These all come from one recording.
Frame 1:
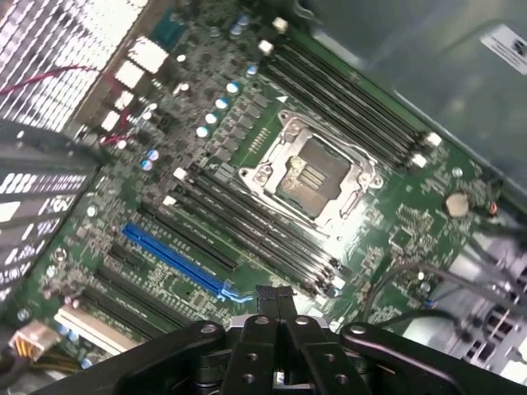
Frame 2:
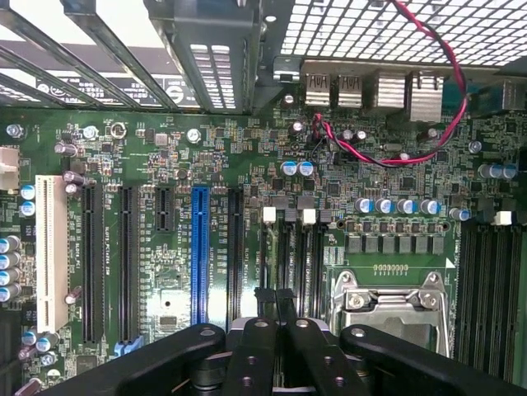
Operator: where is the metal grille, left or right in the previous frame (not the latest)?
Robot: Left.
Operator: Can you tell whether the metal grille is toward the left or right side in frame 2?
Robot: Right.
